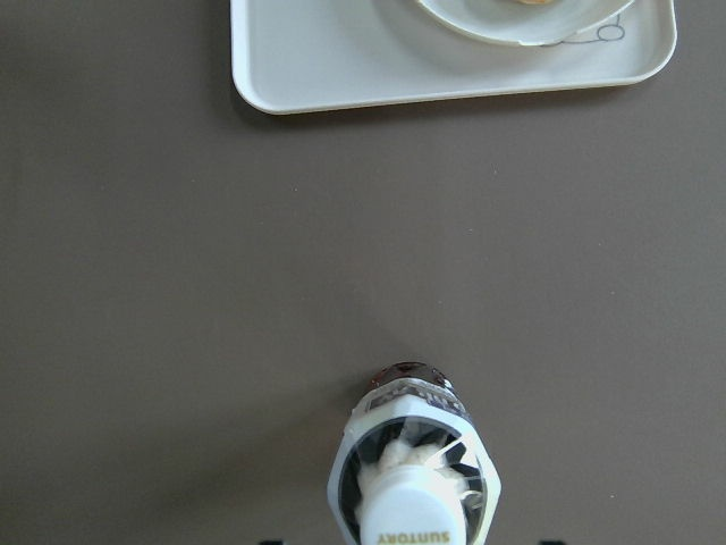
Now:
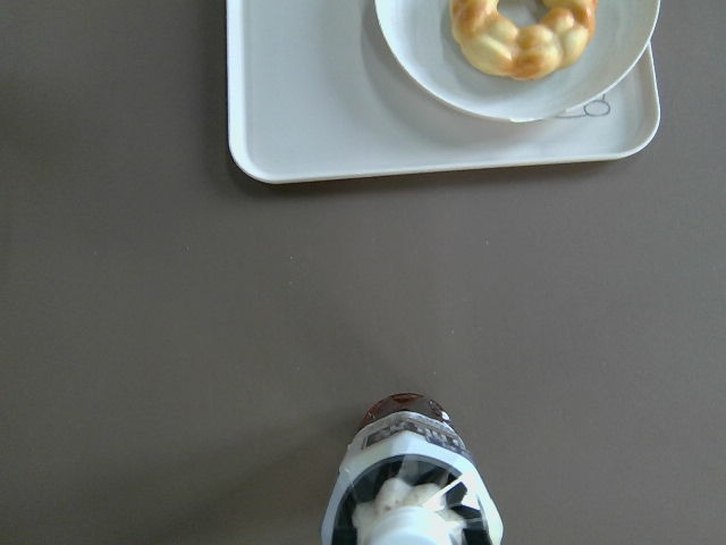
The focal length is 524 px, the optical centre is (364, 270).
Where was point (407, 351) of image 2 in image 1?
[412, 282]
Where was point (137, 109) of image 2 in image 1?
[141, 42]
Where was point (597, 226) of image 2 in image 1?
[608, 154]
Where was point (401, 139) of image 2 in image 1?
[406, 67]
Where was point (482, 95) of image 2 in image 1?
[491, 20]
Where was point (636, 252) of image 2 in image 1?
[649, 180]
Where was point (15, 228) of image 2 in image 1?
[23, 163]
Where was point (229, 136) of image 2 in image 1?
[232, 66]
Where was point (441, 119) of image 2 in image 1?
[448, 46]
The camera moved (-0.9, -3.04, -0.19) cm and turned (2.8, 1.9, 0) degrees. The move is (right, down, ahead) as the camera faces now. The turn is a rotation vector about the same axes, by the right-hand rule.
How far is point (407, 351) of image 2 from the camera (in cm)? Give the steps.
Same point in image 1: (412, 282)
Lens distortion: small
Without the rotation = (412, 282) rotated by (-2.8, -1.9, 0) degrees = (395, 308)
Shift in y = 308 - 351 = -43 px
Pixels from centre = 308 - 270 = 38 px
Depth = (focal length × move down - pixels from centre × move ahead) / shift = (524 × (-3.04) - 38 × (-0.19)) / (-43) = (-1592.96 - (-7.22)) / (-43) = -1585.74 / (-43) = 36.9 cm
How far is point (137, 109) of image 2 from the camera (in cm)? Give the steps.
Same point in image 1: (141, 42)
Lens distortion: small
Without the rotation = (141, 42) rotated by (-2.8, -1.9, 0) degrees = (125, 69)
Shift in y = 69 - 109 = -40 px
Pixels from centre = 69 - 270 = -201 px
Depth = (focal length × move down - pixels from centre × move ahead) / shift = (524 × (-3.04) - (-201) × (-0.19)) / (-40) = (-1592.96 - 38.19) / (-40) = -1631.15 / (-40) = 40.8 cm
